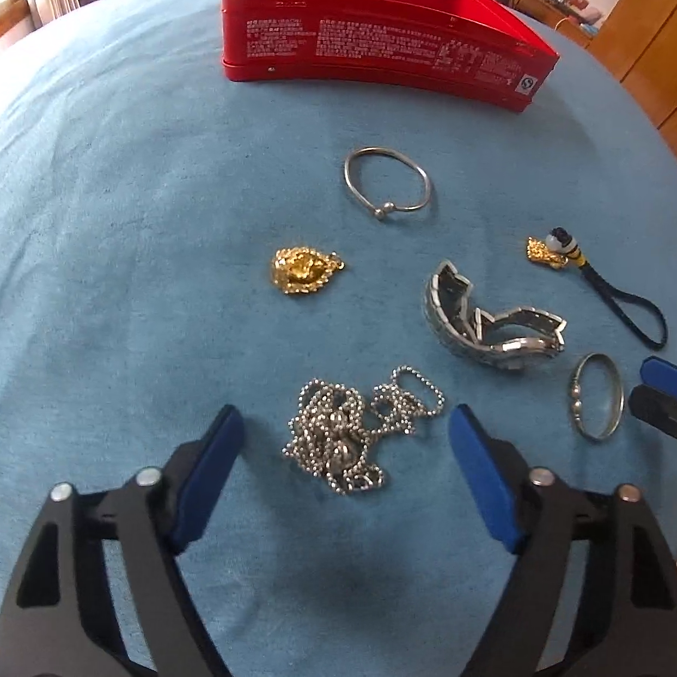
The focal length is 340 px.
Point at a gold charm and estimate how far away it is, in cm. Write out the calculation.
Pixel: (298, 269)
Edge pixels: (271, 271), (342, 268)
Span in pixels = sqrt((342 - 271)^2 + (271 - 268)^2) = 71 px
Actual span ≈ 3.0 cm
Distance = focal length * actual span / span in pixels = 340 * 3.0 / 71 = 14.4 cm
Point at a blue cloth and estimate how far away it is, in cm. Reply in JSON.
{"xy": [93, 297], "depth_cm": 11.9}
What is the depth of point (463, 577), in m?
0.112
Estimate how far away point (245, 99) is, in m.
0.167
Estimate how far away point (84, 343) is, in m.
0.113
